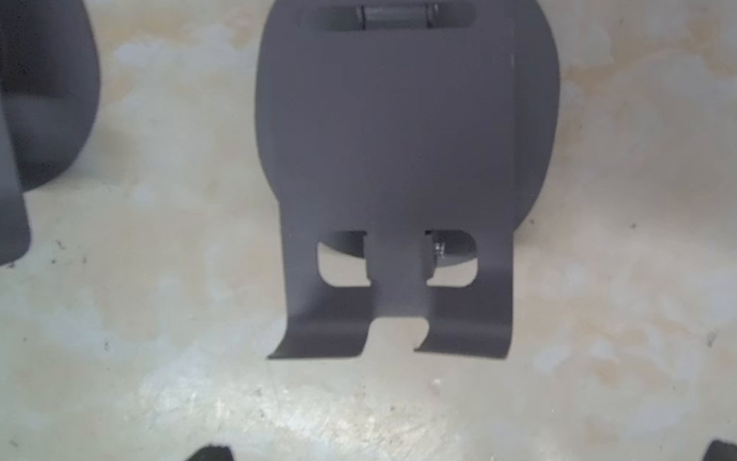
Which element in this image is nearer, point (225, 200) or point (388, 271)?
point (388, 271)

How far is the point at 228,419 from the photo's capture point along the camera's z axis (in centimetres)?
16.7

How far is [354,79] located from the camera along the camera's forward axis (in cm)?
11.9

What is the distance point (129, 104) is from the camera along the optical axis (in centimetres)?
14.9

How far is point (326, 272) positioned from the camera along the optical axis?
148mm

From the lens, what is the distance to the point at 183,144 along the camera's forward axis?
0.487 ft

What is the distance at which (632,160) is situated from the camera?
11.8cm

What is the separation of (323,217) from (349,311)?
23mm

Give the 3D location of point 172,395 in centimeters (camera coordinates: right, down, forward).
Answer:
(-5.6, 4.5, 16.9)

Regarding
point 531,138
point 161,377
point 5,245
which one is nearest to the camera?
point 531,138

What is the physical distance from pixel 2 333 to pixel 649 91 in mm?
201

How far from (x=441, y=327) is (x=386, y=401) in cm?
3.8

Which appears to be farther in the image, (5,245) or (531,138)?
(5,245)

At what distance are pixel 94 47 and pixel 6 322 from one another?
84 millimetres

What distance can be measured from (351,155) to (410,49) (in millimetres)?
28

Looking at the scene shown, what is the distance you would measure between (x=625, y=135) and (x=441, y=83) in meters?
0.052

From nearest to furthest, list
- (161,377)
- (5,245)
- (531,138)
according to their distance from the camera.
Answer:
(531,138) → (5,245) → (161,377)

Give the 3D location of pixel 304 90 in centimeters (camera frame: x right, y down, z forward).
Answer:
(-1.5, -3.2, 12.3)

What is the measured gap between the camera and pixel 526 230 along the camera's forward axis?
0.428 ft

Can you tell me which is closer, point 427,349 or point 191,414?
point 427,349

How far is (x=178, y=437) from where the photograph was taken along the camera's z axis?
0.172m

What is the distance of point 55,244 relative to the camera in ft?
0.544

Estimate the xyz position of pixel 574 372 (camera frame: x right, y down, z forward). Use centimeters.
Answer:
(6.0, 3.8, 13.7)
